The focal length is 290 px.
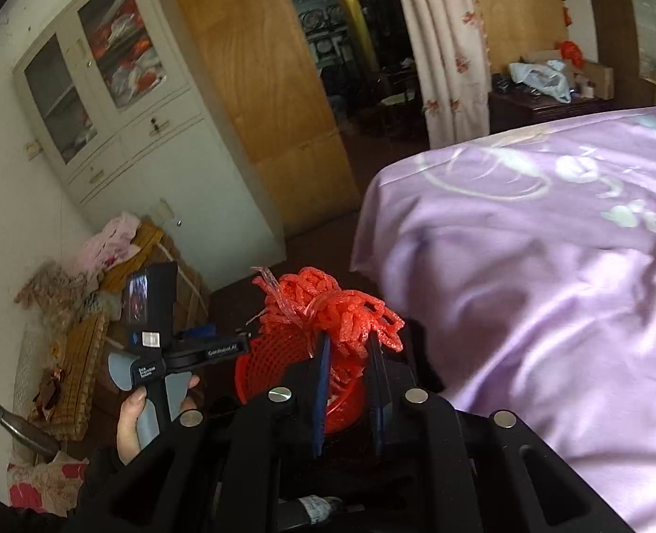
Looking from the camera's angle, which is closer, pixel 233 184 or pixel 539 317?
pixel 539 317

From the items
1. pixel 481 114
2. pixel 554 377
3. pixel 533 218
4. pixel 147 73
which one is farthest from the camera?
pixel 481 114

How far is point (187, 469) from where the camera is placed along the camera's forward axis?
0.048m

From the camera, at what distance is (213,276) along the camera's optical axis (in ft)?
4.995

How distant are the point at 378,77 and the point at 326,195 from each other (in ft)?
7.042

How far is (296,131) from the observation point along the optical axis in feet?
4.889

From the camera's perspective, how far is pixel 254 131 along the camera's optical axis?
1.439m

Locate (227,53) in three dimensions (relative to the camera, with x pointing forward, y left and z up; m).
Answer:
(1.125, 0.536, 1.082)

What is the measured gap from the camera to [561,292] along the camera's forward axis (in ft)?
0.470

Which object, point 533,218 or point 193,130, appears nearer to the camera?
point 533,218

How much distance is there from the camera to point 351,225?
5.491 feet

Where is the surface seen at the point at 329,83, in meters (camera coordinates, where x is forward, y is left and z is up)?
(3.450, 0.023, 2.546)

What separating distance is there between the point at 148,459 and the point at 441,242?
0.234 metres

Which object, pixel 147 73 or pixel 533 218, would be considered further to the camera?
pixel 147 73

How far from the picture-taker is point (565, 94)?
3.594ft

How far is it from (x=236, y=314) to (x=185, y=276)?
322 mm

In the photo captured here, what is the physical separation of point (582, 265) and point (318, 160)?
5.253 ft

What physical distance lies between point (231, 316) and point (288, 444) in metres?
1.418

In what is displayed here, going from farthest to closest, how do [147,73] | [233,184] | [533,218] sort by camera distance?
[233,184] > [147,73] > [533,218]

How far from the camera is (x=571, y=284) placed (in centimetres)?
14.8

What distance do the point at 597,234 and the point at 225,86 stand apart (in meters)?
1.612

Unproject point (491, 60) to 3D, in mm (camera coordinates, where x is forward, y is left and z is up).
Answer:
(1314, -1039, 1366)

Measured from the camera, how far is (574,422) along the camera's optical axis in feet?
0.324
